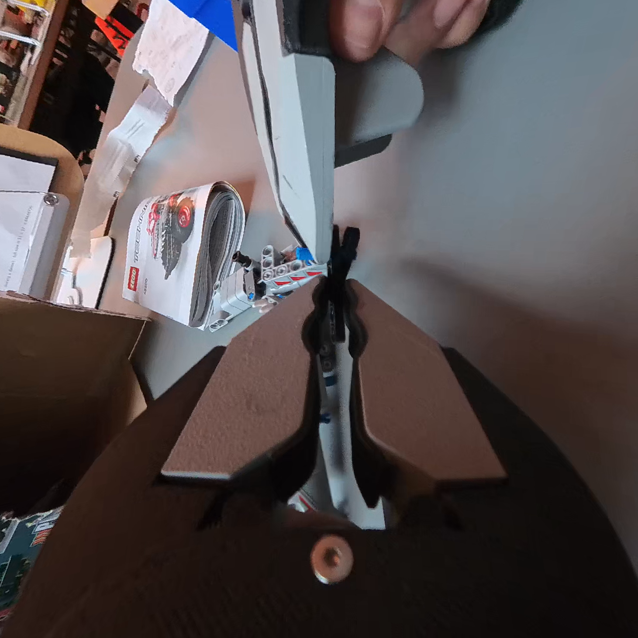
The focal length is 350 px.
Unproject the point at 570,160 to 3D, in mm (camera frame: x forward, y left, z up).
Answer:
(125, -93, 59)

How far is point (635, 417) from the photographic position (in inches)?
3.93

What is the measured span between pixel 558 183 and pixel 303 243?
99mm

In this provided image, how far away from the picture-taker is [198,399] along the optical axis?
8.1 cm

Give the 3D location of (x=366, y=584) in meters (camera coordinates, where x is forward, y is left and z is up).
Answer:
(0.048, -0.006, -0.036)

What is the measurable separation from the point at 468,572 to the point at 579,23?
193 mm

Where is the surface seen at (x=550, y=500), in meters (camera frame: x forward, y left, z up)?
(0.059, -0.040, -0.031)

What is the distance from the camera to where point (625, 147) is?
0.11 metres

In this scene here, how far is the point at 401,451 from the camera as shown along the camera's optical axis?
0.07 m

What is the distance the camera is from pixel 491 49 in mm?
156

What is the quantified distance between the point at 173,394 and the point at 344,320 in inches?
2.77

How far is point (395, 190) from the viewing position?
0.577 feet

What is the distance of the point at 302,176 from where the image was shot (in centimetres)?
11.7

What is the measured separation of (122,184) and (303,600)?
1.699 ft

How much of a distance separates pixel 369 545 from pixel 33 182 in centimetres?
45.8

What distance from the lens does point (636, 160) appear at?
112 mm

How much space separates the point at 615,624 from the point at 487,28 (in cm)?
21.2

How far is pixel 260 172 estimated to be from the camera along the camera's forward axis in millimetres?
261
